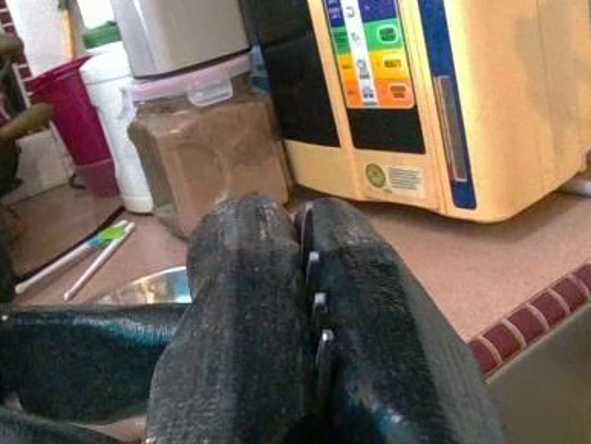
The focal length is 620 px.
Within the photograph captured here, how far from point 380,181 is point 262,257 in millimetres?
385

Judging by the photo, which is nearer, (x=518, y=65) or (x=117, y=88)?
(x=518, y=65)

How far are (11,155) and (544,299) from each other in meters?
0.546

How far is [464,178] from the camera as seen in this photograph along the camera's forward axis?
1.277 feet

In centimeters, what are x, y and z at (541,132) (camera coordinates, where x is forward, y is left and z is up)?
(39.4, -15.8, 5.8)

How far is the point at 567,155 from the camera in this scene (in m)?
0.417

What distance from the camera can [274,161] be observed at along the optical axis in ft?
1.741

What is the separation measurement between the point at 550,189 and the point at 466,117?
8.7 cm

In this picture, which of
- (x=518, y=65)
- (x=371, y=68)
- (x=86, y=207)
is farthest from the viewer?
(x=86, y=207)

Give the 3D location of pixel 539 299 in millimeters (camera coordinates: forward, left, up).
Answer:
(342, -135, -43)

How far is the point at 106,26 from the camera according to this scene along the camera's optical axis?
587 mm

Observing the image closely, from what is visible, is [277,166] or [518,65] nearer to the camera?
[518,65]

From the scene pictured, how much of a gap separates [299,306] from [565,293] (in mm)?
317

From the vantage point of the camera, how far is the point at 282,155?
538mm

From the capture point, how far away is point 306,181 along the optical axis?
21.10 inches

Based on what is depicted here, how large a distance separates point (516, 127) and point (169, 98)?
0.271 m

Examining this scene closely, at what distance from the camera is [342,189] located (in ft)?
1.615

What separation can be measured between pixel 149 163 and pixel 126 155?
9.4 cm

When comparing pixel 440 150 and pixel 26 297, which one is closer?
pixel 440 150

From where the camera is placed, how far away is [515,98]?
0.375 meters

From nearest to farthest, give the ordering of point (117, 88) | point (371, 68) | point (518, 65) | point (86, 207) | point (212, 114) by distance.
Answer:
point (518, 65), point (371, 68), point (212, 114), point (117, 88), point (86, 207)

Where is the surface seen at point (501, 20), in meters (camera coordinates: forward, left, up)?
(0.357, -0.122, 0.119)

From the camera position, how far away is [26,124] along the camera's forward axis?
59.8 cm
